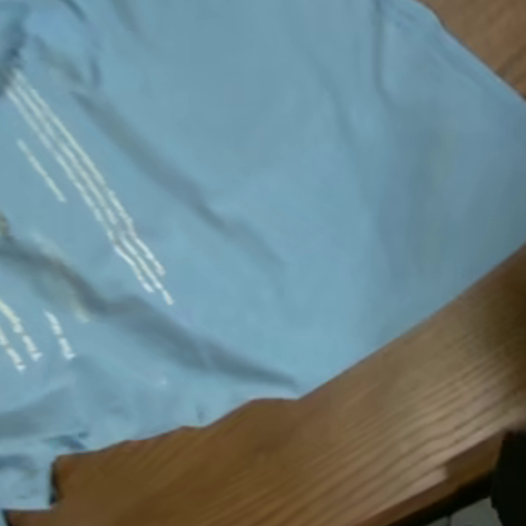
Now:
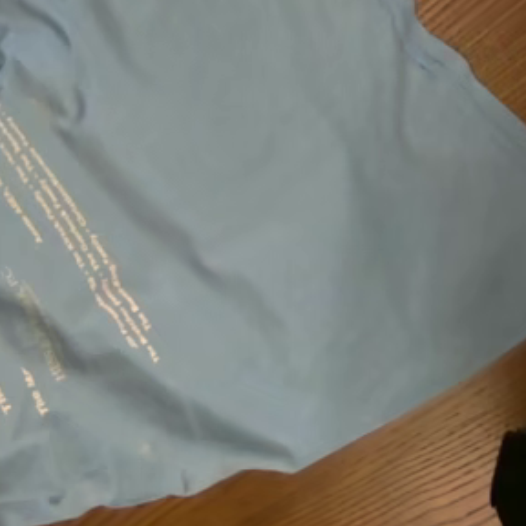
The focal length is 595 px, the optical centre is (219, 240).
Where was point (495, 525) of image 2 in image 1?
[480, 437]
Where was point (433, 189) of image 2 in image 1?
[412, 132]
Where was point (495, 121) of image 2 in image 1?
[464, 68]
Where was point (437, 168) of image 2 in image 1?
[414, 113]
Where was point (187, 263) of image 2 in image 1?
[195, 212]
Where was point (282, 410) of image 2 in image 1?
[284, 342]
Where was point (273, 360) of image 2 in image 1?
[275, 296]
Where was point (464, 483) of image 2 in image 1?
[451, 400]
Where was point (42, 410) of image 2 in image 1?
[69, 355]
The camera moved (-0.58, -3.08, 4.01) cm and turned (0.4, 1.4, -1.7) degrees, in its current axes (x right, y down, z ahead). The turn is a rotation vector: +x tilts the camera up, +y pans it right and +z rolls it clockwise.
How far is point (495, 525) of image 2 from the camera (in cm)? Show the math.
Same point in image 1: (480, 437)
Lens distortion: small
With the camera's turn undone = (480, 437) rotated by (-0.4, -1.4, 1.7) degrees = (457, 447)
Parallax in y = 447 - 525 = -78 px
Pixels from centre = 447 - 240 = 207 px
Depth = (focal length * move down - pixels from centre * move ahead) / parallax = (595 * (-3.08) - 207 * 4.01) / (-78) = (-1832.6 - 830.07) / (-78) = -2662.67 / (-78) = 34.1 cm
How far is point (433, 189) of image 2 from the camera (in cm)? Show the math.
Same point in image 1: (412, 132)
Lens distortion: small
With the camera's turn undone = (412, 132) rotated by (-0.4, -1.4, 1.7) degrees = (399, 143)
Parallax in y = 143 - 189 = -46 px
Pixels from centre = 143 - 240 = -97 px
Depth = (focal length * move down - pixels from centre * move ahead) / parallax = (595 * (-3.08) - (-97) * 4.01) / (-46) = (-1832.6 - (-388.97)) / (-46) = -1443.63 / (-46) = 31.4 cm
